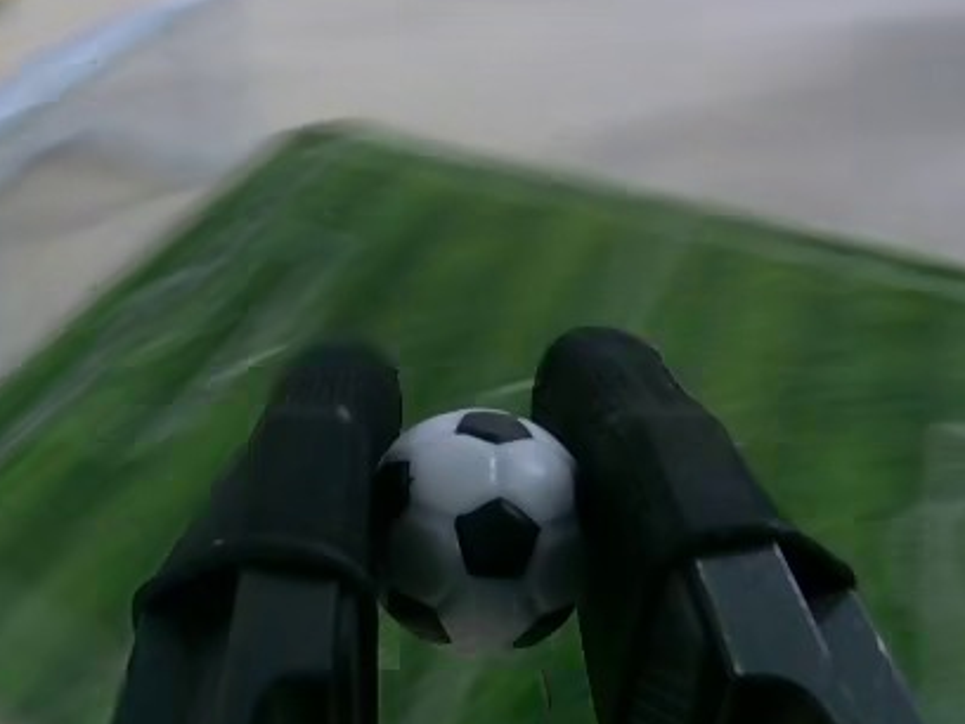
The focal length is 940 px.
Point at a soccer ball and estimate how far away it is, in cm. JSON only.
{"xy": [476, 528], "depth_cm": 7.8}
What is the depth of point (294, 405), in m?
0.08
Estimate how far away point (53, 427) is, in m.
0.21
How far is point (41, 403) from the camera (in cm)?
21.7
